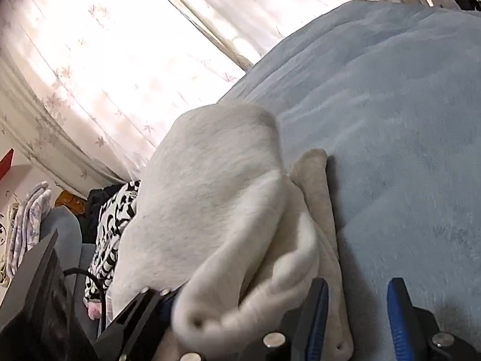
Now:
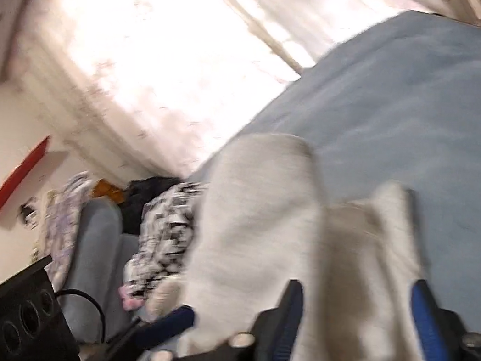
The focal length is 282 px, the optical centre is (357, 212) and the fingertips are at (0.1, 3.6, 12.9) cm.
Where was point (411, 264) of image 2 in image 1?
[324, 225]
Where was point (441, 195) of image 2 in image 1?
[359, 156]
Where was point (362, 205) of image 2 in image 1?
[288, 175]
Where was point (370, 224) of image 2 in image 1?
[299, 190]
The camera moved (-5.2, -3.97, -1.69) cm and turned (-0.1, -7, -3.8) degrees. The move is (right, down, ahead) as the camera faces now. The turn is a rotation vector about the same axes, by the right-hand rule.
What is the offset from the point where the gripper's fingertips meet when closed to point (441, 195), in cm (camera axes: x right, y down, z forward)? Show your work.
Match in image 1: (359, 156)
Lens distortion: too large to triangulate
Estimated depth ~ 30.7 cm
Right of the camera ~ 9.5 cm
Down from the camera ~ -1.9 cm
Offset = (right, down, depth) - fingertips = (9.5, -1.9, 30.7) - (0.1, 3.6, 12.9) = (9.4, -5.5, 17.8) cm
Between the fingers? no
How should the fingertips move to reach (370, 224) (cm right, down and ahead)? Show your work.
Match in image 1: (299, 190)
Lens distortion: small
With the camera's turn undone = (299, 190) rotated by (0.1, 7, 3.8) degrees = (336, 187)
Shift in y = 187 - 224 = -37 px
Pixels from centre = 187 - 212 = -25 px
Depth = (focal length * move down - pixels from centre * move ahead) / shift = (282 * (-3.97) - (-25) * (-1.69)) / (-37) = (-1119.54 - 42.25) / (-37) = -1161.79 / (-37) = 31.4 cm
Right of the camera = (x - centre x) * depth / focal length = (370 - 357) * 31.4 / 282 = 1.4 cm
Down from the camera = (y - centre y) * depth / focal length = (224 - 212) * 31.4 / 282 = 1.3 cm
Offset = (right, down, depth) - fingertips = (1.4, 1.3, 31.4) - (0.1, 3.6, 12.9) = (1.3, -2.3, 18.5) cm
Between the fingers? no
